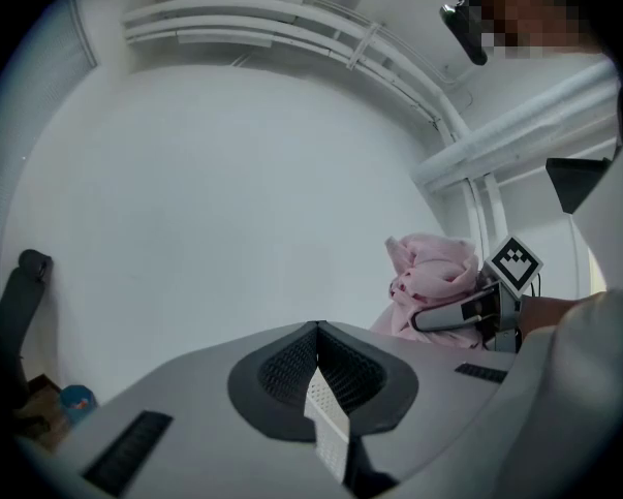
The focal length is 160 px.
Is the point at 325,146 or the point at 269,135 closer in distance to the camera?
the point at 269,135

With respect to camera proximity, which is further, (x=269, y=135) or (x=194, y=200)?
(x=269, y=135)

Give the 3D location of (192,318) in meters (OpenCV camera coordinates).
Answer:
(-0.465, 0.273, 0.503)

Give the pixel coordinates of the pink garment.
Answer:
(432, 280)

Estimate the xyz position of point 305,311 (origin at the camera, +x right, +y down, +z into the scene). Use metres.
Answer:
(-0.028, 0.269, 0.651)

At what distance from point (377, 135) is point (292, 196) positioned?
92.6cm

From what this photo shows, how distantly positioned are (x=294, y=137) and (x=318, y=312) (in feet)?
2.999

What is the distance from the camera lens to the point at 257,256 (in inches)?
24.38

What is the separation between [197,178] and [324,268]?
70.7 cm

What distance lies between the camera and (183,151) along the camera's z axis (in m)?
0.551

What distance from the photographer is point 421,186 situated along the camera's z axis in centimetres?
108.6

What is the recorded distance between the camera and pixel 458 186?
3.362 ft

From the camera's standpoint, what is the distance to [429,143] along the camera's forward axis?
1206 mm

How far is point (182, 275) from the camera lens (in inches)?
20.16

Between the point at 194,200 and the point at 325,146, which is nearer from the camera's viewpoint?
the point at 194,200

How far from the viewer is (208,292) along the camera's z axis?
1.766 ft

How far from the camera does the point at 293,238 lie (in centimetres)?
67.8

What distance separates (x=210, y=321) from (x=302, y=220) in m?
0.575
